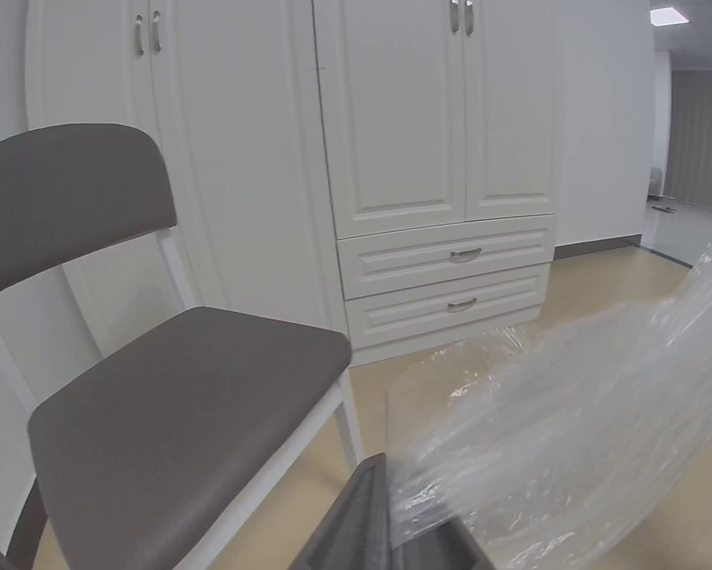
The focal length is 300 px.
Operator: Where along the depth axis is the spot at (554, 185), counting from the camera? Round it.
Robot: ~0.89 m
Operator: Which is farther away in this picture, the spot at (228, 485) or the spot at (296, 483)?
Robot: the spot at (296, 483)
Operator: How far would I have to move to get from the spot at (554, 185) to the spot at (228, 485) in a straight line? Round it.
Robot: ~1.16 m
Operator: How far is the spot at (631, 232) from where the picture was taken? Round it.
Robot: ~1.78 m
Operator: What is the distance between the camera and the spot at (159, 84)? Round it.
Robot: ~0.58 m
